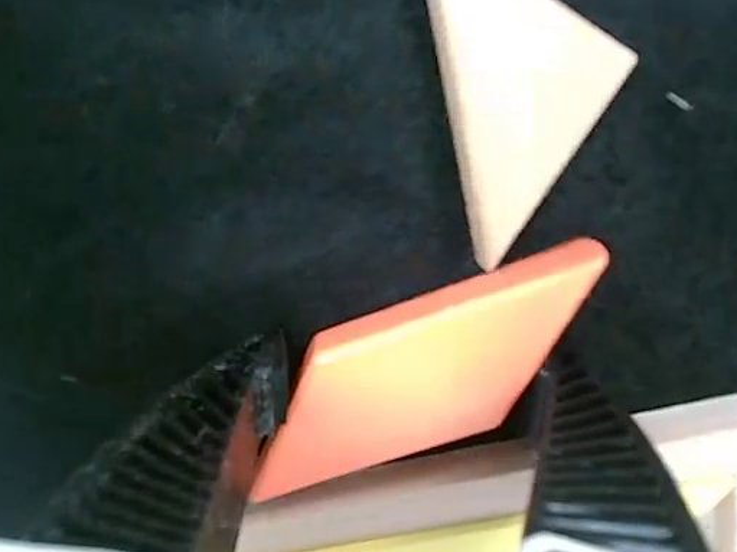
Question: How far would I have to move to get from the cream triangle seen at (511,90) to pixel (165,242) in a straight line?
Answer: 0.058 m.

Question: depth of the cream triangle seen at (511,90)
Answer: 0.092 m.

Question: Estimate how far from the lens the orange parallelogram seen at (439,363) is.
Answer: 0.114 m.

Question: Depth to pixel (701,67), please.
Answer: 0.094 m.

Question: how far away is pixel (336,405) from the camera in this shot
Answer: 0.118 m.

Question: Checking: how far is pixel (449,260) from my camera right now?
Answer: 0.108 m.

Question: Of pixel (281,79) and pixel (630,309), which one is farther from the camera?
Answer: Pixel (630,309).

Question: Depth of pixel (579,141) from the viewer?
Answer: 0.097 m.

